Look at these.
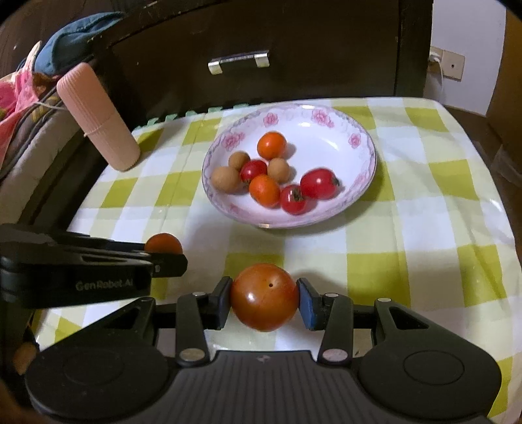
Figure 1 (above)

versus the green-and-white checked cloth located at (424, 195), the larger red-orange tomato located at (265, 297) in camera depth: closer
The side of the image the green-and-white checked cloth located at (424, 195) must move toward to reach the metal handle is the left.
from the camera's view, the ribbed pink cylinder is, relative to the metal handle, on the left.
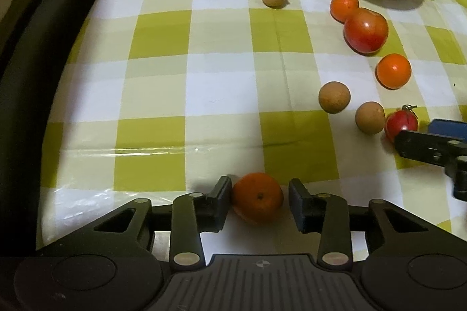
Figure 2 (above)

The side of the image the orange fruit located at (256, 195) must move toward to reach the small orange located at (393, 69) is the right.
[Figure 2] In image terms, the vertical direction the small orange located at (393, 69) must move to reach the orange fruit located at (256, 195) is down.
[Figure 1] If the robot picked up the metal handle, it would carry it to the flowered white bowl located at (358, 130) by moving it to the right in the frame.
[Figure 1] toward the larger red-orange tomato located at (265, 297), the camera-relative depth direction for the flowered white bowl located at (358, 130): closer
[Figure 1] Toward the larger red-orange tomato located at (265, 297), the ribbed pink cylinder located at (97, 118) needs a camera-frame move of 22.7 cm right, 18.4 cm down and 13.3 cm back.
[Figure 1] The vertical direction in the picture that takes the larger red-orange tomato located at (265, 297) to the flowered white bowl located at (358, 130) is up.
